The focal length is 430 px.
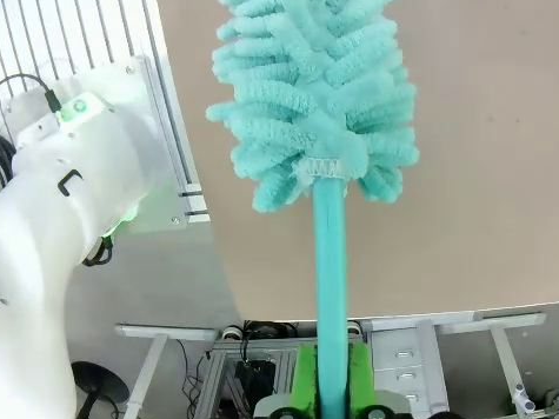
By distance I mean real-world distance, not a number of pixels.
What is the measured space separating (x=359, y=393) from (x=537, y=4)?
318 millimetres

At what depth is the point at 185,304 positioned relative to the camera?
1.442 m

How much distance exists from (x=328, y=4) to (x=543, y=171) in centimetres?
30.3

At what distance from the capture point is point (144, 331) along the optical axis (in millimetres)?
1554

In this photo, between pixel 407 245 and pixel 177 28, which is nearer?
pixel 177 28

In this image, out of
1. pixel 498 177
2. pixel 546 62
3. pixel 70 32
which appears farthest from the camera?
pixel 70 32

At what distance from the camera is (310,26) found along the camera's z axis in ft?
0.410

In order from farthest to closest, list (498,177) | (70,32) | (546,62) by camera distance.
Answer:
(70,32), (498,177), (546,62)

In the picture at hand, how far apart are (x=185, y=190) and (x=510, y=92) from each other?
0.364 m

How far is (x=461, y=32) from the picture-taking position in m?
0.294

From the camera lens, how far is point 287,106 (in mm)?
127

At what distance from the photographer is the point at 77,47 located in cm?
43.3

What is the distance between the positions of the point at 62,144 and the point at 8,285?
0.502 feet

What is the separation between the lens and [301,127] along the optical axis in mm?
127

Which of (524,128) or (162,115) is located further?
(162,115)

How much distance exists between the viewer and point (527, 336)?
1352 millimetres

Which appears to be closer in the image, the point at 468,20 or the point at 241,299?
the point at 468,20

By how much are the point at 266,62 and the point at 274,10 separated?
0.71 inches

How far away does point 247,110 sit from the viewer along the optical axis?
135 mm

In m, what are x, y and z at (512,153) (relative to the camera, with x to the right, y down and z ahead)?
(0.200, -0.052, 0.333)

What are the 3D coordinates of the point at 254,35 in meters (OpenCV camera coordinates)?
(-0.008, -0.057, 0.133)

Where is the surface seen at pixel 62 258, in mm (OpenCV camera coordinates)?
(-184, 38, 332)

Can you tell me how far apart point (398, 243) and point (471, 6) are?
0.228 meters
